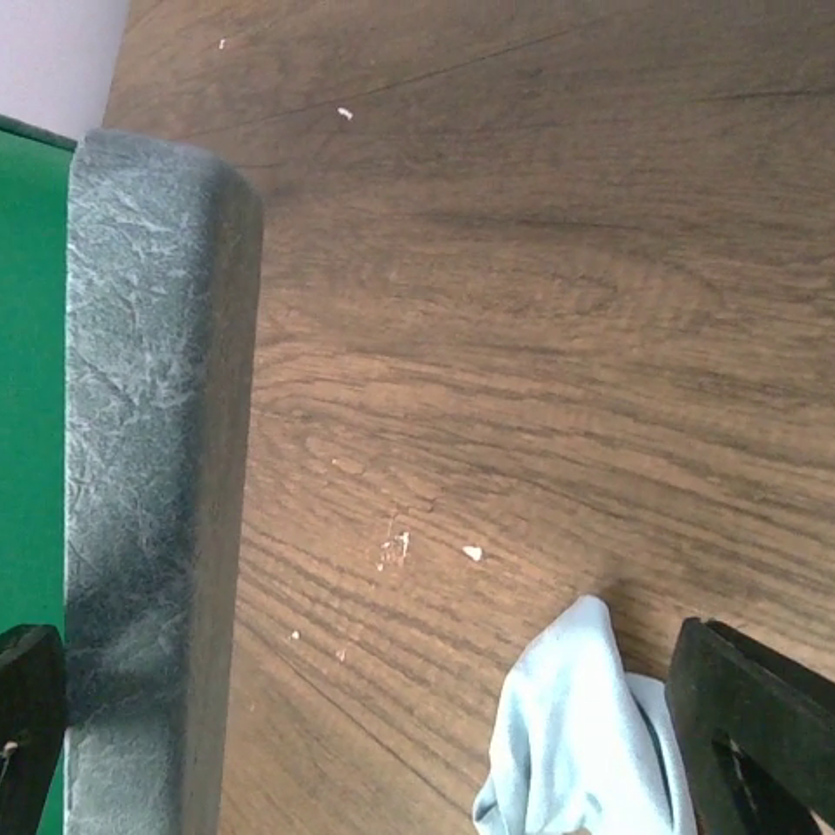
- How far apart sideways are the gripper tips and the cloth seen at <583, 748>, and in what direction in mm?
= 66 to the right
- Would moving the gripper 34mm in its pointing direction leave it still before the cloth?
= yes
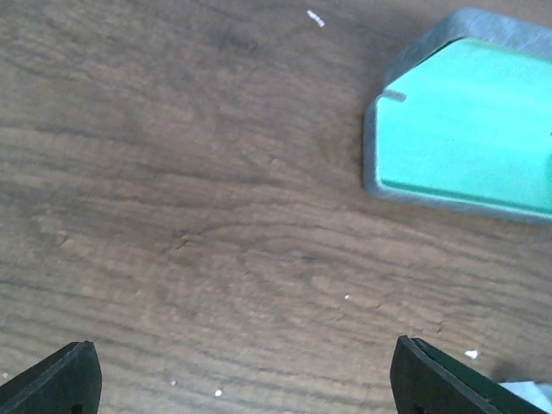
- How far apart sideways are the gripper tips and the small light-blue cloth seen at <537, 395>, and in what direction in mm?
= 183 to the right
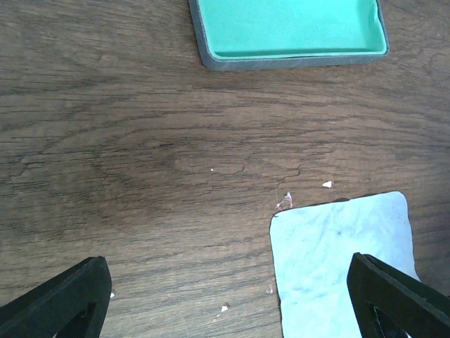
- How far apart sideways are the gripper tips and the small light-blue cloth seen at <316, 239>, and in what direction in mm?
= 65 to the right
